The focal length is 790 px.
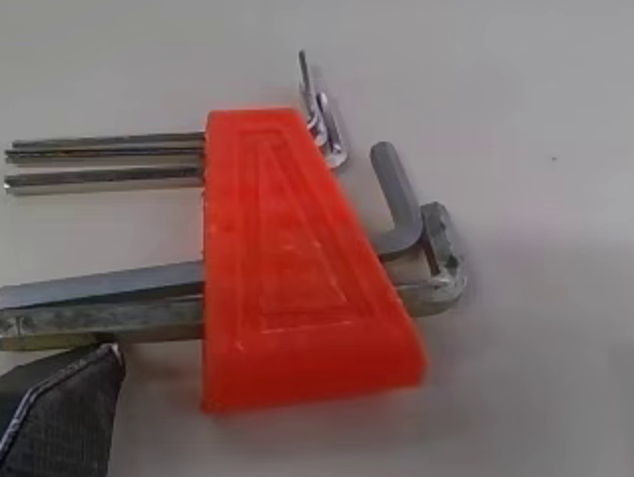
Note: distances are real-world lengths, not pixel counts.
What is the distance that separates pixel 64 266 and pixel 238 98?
0.139 feet

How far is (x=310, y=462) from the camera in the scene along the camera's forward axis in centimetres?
10.1

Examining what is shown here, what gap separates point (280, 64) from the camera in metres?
0.141

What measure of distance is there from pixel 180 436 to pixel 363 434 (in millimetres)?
25

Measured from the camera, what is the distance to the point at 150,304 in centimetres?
11.0

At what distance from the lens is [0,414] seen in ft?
0.231

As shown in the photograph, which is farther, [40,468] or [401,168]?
[401,168]

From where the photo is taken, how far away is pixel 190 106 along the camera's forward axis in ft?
0.435

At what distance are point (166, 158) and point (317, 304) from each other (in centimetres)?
3.9

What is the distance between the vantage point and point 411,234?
12.3 centimetres

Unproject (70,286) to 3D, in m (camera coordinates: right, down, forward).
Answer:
(-0.035, 0.007, 0.110)

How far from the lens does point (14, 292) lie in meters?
0.107

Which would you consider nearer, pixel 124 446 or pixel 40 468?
pixel 40 468

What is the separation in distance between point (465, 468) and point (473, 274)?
0.104ft

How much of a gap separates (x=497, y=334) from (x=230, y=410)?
0.042m

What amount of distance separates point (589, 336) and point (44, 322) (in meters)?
0.079

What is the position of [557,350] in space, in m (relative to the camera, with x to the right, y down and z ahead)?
(0.035, 0.017, 0.117)

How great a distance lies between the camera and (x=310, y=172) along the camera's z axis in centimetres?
11.9

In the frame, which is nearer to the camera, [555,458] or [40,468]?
[40,468]

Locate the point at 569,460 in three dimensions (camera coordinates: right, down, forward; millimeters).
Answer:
(34, 30, 106)

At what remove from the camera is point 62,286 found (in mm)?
109
